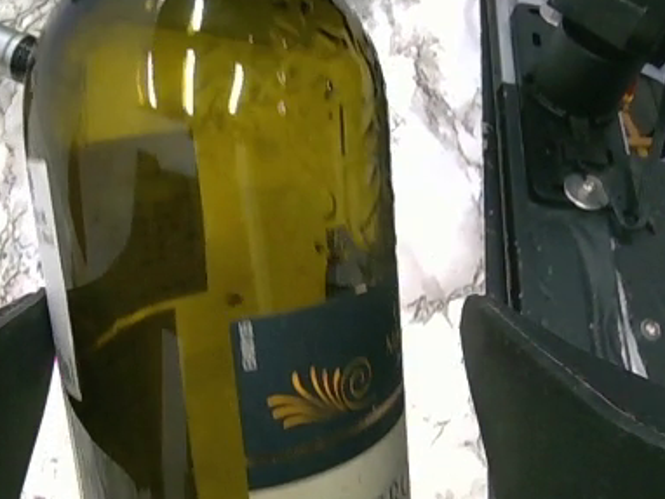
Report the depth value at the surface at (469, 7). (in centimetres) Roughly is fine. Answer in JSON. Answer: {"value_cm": 55}
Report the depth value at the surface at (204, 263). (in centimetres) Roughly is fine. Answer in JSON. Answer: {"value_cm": 11}
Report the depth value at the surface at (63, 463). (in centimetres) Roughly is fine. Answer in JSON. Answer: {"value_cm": 31}
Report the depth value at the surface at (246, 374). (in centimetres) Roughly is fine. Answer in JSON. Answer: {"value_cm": 11}
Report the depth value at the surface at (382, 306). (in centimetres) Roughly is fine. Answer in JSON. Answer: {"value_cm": 13}
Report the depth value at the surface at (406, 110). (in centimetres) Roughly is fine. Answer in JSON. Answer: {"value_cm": 48}
